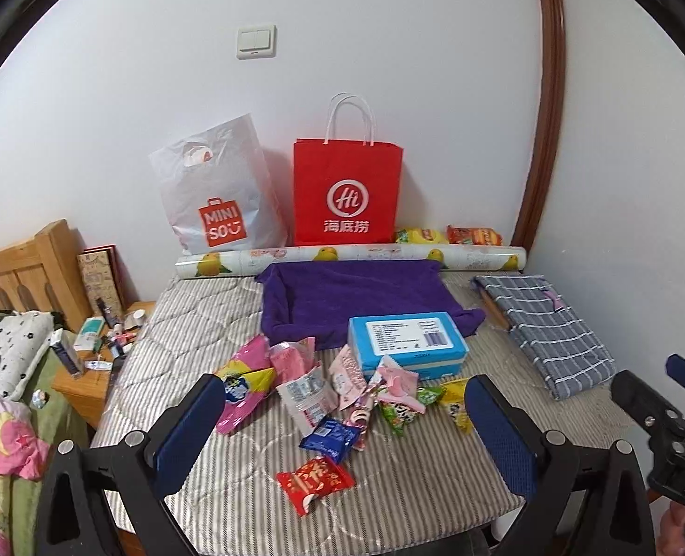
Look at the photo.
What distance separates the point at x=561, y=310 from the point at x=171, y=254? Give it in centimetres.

101.0 centimetres

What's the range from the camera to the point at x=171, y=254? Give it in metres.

0.712 metres

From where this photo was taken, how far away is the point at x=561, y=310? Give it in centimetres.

50.5 centimetres

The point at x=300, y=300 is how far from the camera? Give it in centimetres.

52.4 centimetres

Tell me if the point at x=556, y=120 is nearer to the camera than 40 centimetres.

no

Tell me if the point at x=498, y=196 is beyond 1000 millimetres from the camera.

no

